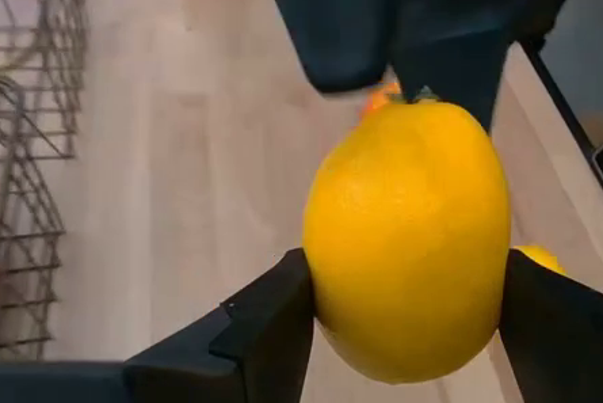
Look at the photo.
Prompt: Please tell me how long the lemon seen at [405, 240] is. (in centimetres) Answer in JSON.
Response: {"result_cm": 6.2}

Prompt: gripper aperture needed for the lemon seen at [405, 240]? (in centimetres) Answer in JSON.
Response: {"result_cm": 4.4}

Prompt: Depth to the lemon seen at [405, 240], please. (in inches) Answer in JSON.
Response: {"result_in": 3.3}

